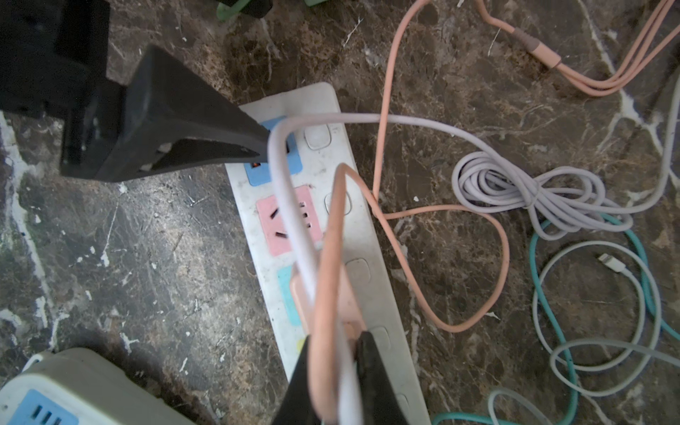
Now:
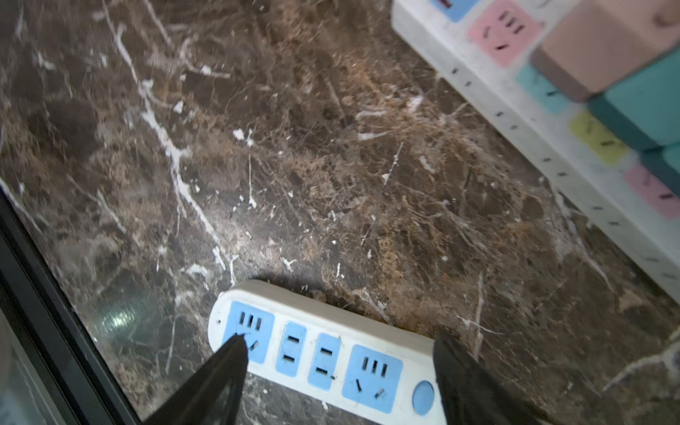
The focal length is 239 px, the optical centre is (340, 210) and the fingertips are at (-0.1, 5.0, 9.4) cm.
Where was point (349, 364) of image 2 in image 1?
out of view
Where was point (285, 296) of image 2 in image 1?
[100, 392]
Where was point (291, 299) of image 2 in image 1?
[105, 399]
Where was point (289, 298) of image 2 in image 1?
[103, 397]
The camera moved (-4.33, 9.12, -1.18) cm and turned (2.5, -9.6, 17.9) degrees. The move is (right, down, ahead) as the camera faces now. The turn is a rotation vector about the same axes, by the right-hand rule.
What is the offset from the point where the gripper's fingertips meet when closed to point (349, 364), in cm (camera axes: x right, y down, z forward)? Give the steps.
In image 1: out of view, so can't triangulate
Depth ≈ 15.9 cm
Right of the camera ≈ 0.6 cm
Down from the camera ≈ 9.7 cm
Offset = (right, down, depth) - fingertips = (0.6, 9.7, 15.9) - (-0.1, 5.0, 9.4) = (0.7, 4.7, 6.5) cm
Between the fingers? no
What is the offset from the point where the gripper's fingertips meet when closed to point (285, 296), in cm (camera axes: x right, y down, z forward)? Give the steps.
In image 1: (100, 392)
Lens distortion: small
Corrected for the turn = (100, 392) rotated by (-2.5, 9.6, -17.9) degrees = (221, 440)
Disparity in y = 440 - 296 = 144 px
Pixels from centre = 440 - 210 = 230 px
Depth = (focal length * move down - pixels from centre * move ahead) / disparity = (239 * 9.12 - 230 * (-1.18)) / 144 = (2179.68 - (-271.4)) / 144 = 2451.08 / 144 = 17.0 cm
Right of the camera ≈ -3.9 cm
Down from the camera ≈ 5.8 cm
Offset = (right, down, depth) - fingertips = (-3.9, 5.8, 17.0) - (-0.1, 5.0, 9.4) = (-3.8, 0.8, 7.6) cm
Between the fingers? no
